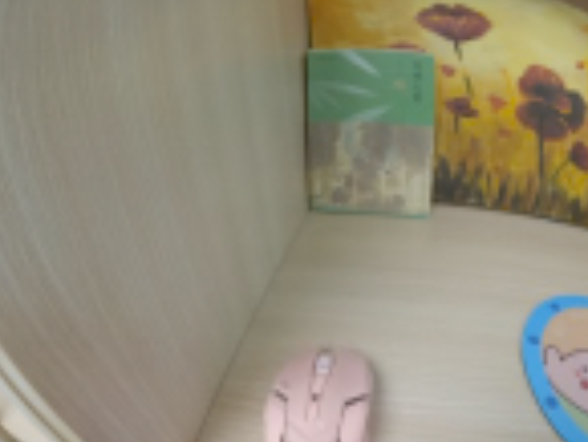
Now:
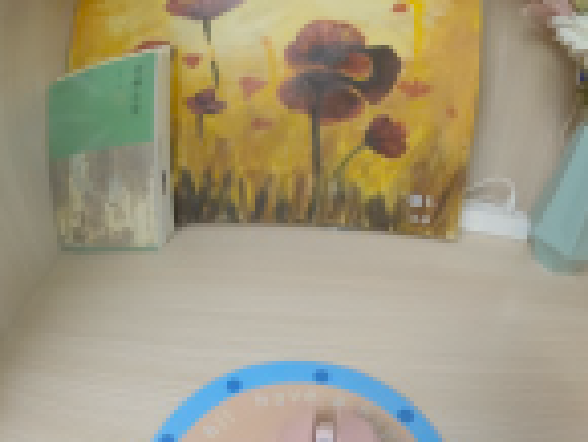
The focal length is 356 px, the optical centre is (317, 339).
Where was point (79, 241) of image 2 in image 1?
[338, 201]
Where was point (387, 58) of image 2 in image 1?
[579, 101]
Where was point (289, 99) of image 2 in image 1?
[524, 119]
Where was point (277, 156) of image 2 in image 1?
[515, 159]
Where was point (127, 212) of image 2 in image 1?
[402, 181]
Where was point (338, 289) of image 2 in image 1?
[575, 257]
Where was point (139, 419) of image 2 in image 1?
[503, 327]
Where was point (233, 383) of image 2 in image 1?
[554, 305]
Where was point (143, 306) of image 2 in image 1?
[448, 254]
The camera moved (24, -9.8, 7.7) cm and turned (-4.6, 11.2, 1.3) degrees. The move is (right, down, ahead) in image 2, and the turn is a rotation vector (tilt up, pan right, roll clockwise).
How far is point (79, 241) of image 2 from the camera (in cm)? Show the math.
Same point in image 1: (338, 201)
Lens distortion: too large to triangulate
Estimated depth ≈ 36.5 cm
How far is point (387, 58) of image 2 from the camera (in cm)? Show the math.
Same point in image 1: (579, 101)
Lens distortion: too large to triangulate
Estimated depth ≈ 26.9 cm
